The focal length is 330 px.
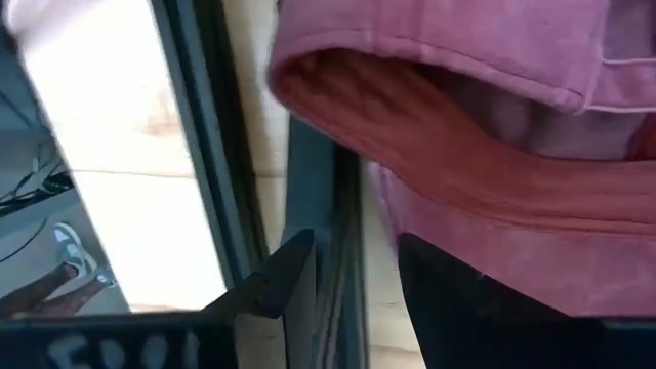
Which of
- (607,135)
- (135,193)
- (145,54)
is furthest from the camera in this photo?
(135,193)

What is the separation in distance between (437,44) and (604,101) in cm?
6.0

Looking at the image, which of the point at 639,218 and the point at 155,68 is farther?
the point at 155,68

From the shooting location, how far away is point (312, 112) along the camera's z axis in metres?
0.094

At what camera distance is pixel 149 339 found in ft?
0.118

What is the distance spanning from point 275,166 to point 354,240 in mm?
49

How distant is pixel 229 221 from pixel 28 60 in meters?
0.145

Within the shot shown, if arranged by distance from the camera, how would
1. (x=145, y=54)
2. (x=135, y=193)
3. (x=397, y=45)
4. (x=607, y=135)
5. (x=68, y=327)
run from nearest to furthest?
(x=68, y=327) < (x=397, y=45) < (x=607, y=135) < (x=145, y=54) < (x=135, y=193)

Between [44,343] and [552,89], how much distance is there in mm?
114

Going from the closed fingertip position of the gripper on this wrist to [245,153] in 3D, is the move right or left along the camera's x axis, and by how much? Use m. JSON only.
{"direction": "left", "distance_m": 0.049}

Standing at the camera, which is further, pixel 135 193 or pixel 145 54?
pixel 135 193

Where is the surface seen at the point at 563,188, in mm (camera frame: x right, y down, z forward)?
(81, 0, 115)

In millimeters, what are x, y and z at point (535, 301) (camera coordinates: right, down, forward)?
(39, 22, 63)

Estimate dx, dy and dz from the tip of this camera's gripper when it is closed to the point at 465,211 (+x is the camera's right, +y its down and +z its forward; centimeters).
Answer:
(3.6, -1.1, 0.4)

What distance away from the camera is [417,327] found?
0.294 ft

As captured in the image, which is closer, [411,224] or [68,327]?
[68,327]

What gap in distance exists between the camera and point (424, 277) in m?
0.083

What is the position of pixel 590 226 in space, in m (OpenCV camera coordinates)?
(0.092, 0.014, 0.117)

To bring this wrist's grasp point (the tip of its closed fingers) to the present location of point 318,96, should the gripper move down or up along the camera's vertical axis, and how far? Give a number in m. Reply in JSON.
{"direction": "up", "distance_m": 0.045}

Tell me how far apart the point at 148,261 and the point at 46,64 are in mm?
131

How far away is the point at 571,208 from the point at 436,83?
6.5 cm

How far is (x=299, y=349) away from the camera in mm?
79

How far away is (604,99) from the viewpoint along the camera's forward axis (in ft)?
0.323

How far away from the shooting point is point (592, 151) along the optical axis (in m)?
0.114

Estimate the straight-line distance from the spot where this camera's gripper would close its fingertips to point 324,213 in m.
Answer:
0.017

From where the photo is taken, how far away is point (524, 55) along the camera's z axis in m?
0.086

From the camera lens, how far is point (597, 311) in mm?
134
